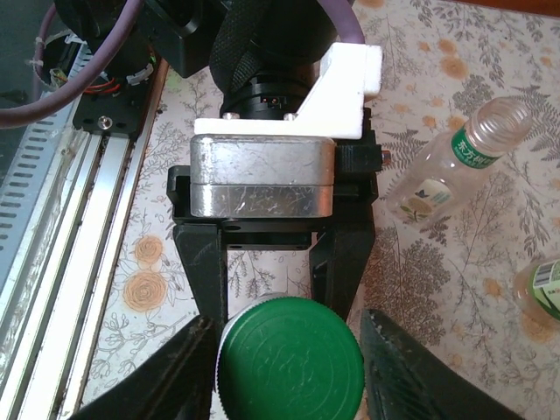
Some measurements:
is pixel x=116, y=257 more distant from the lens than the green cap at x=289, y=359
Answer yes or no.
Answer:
Yes
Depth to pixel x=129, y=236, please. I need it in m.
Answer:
0.341 m
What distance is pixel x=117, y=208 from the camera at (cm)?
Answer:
35.0 cm
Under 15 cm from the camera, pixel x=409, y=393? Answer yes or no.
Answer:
Yes
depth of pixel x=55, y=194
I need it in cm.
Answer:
34.3 cm
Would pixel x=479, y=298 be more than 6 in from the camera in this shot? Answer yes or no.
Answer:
Yes
